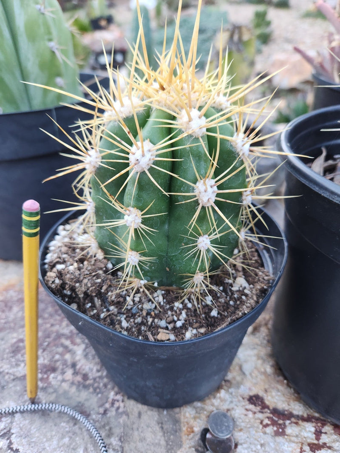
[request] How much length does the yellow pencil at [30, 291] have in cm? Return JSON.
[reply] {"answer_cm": 10.7}
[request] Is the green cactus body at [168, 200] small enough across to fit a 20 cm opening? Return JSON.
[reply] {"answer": true}
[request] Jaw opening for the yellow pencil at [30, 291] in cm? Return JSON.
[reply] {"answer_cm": 0.7}
